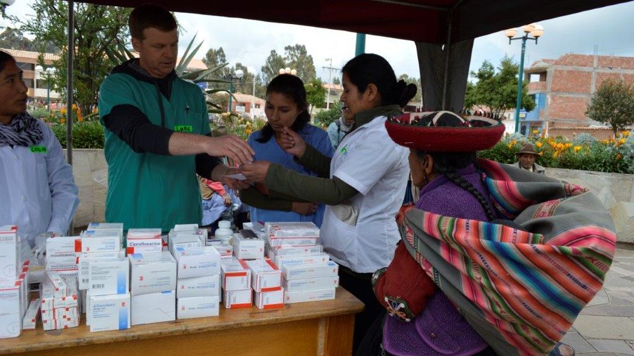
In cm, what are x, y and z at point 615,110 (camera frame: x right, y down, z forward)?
(1760, -398, 2673)

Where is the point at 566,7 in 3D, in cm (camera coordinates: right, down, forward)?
(151, -103, 274)

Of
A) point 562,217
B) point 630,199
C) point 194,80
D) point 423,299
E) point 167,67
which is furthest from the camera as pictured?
point 630,199

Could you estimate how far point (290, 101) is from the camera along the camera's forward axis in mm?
2672

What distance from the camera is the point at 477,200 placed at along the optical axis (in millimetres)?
1465

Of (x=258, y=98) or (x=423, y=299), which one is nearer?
(x=423, y=299)

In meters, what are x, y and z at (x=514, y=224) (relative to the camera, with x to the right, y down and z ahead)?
(0.58, 0.13, 1.32)

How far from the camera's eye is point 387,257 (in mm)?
2129

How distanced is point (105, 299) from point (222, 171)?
1.16 m

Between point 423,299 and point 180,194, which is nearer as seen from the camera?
point 423,299

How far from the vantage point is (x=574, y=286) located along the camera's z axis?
3.91ft

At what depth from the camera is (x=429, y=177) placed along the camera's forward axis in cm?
158

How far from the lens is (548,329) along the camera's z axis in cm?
129

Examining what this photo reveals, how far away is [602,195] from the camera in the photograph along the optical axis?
812 cm

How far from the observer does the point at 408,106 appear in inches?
92.2

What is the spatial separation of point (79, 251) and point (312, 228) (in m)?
0.96

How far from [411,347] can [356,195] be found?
76 centimetres

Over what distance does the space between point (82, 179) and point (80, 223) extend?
1.99 feet

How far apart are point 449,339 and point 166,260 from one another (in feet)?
3.29

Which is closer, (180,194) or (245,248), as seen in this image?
(245,248)

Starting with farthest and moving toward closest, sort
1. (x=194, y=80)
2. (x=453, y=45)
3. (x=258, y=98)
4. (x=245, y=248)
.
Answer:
1. (x=258, y=98)
2. (x=194, y=80)
3. (x=453, y=45)
4. (x=245, y=248)

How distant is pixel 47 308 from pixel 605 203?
894 cm

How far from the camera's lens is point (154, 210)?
231cm
